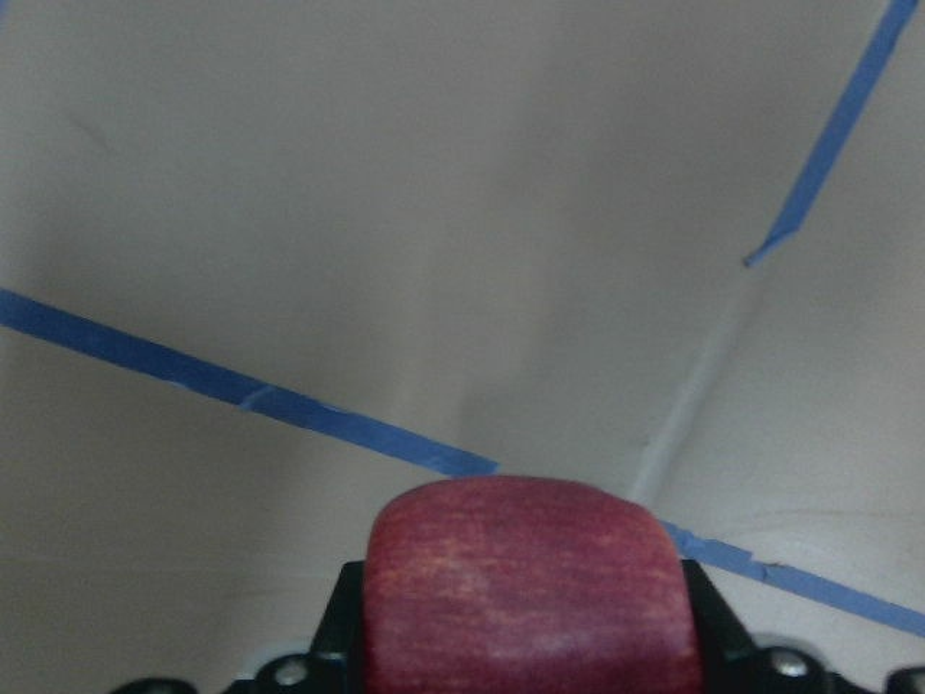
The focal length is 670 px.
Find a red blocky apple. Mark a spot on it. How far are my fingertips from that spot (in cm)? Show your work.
Where the fingertips would meet: at (518, 590), depth ~ 16.0 cm
Red blocky apple: at (509, 584), depth ~ 12.9 cm
Ahead = object depth - fingertip depth = 12.9 - 16.0 = -3.1 cm
Right of the fingertips ~ -0.4 cm
Down from the fingertips ~ -1.2 cm
Distance = sqrt(ahead**2 + right**2 + down**2) = sqrt((-3.1)**2 + (-0.4)**2 + (-1.2)**2) = 3.3 cm
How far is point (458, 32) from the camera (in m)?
0.18
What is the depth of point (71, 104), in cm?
17.0
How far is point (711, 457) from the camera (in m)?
0.23
